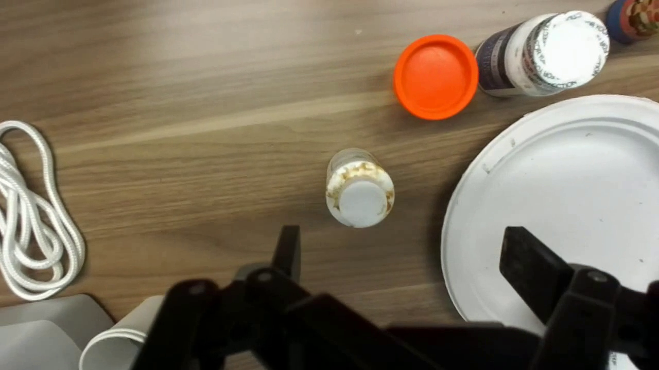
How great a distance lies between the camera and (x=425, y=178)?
0.299m

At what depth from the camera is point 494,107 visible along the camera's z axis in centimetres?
28.6

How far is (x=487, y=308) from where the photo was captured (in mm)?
311

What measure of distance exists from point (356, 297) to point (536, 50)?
0.739ft

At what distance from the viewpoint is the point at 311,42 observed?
0.278 m

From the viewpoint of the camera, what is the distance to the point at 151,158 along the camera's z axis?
0.976 feet

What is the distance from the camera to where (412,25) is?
274 mm

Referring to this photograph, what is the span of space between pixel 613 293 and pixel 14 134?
1.266 feet

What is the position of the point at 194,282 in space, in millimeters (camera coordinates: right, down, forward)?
(-39, 27, 108)

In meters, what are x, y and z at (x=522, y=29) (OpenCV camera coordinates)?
(0.109, -0.091, 0.216)

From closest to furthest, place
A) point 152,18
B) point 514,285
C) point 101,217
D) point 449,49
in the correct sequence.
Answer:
1. point 514,285
2. point 449,49
3. point 152,18
4. point 101,217

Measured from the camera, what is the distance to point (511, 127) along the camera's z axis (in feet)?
0.890

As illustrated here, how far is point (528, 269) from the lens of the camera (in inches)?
5.46

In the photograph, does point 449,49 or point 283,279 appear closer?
point 283,279

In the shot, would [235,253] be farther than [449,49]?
Yes

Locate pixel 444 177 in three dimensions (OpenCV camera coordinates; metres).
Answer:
(0.089, -0.008, 0.299)

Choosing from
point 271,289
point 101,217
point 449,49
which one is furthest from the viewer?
point 101,217

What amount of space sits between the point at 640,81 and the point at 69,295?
48.5cm

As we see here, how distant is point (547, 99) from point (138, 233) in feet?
1.110

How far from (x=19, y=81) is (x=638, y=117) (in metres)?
0.455

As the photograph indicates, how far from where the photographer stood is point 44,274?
0.314 metres

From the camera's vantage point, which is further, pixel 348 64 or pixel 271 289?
pixel 348 64

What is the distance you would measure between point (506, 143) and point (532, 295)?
0.534ft
